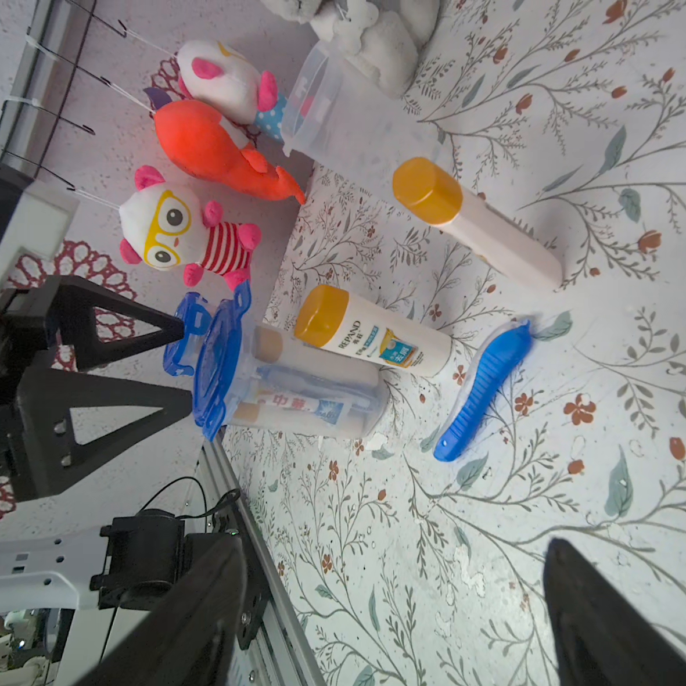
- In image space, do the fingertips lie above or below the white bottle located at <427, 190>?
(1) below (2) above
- 1
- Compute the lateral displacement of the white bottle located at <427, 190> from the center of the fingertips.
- 0.5 inches to the right.
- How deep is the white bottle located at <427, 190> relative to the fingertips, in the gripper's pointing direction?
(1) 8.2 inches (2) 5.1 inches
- 2
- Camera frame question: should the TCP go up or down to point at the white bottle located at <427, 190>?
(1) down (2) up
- 2
